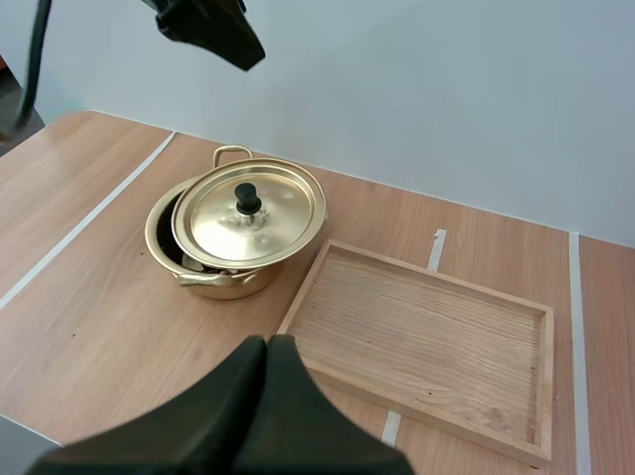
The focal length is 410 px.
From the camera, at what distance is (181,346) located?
0.426 meters

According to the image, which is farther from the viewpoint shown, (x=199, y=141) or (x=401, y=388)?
(x=199, y=141)

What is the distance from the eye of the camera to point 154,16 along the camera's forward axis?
0.532m

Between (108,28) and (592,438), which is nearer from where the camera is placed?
(592,438)

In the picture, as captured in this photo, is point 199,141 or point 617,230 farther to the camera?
point 199,141

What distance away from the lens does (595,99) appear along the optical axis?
416 mm

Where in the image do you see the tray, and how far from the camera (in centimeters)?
[429, 343], 42.2 centimeters

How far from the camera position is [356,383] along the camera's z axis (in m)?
0.381

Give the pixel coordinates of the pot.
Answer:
(203, 277)

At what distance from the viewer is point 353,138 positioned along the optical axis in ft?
1.845

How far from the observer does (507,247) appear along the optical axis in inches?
20.54

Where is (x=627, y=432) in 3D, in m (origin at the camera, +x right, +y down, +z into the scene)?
(0.285, 0.180, 0.371)

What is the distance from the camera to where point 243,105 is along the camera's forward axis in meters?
0.590

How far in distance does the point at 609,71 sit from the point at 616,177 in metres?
0.132

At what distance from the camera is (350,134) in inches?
22.05

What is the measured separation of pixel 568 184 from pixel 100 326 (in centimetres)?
56.8

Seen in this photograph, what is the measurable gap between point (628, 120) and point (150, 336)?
0.548m

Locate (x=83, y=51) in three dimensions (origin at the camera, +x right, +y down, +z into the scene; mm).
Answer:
(-362, -288, 626)

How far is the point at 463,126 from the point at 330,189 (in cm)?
19.8
